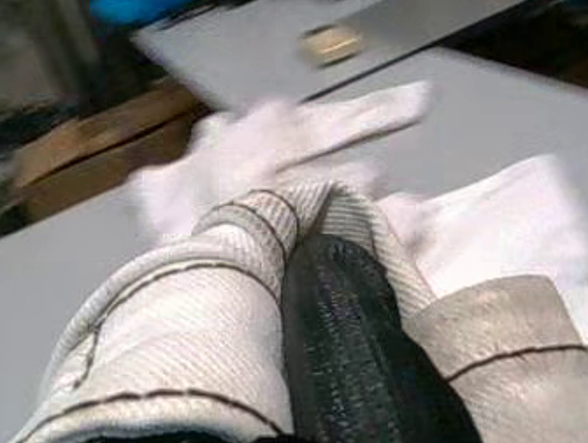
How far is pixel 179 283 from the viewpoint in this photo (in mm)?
74

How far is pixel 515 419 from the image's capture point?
0.251 feet

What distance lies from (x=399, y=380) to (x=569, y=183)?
412mm

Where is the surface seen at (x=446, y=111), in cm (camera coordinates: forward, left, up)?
(59.1, -12.4, 8.9)

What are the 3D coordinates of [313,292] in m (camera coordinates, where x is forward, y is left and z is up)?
(0.076, -0.002, -0.008)

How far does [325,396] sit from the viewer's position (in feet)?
0.209

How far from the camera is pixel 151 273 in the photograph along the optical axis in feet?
0.253

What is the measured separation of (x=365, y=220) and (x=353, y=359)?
0.133 ft

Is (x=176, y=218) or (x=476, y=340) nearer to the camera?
(x=476, y=340)

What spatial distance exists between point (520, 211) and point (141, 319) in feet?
1.278

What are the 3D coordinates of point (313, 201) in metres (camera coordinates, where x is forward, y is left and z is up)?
(0.101, -0.003, 0.003)

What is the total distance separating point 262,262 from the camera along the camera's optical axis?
83 millimetres

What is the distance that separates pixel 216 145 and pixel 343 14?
439 millimetres

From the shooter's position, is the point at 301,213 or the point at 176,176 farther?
the point at 176,176

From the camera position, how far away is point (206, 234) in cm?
8.7

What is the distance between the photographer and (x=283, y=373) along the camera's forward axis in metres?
0.067

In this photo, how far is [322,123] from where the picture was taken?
628mm

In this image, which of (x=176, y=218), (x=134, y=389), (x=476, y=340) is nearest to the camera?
(x=134, y=389)

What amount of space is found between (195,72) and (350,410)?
0.910m

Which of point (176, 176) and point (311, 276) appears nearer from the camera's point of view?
point (311, 276)

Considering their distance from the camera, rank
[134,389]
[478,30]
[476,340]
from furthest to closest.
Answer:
[478,30], [476,340], [134,389]

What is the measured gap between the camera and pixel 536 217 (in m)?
0.420

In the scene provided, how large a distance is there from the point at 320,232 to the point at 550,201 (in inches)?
14.56
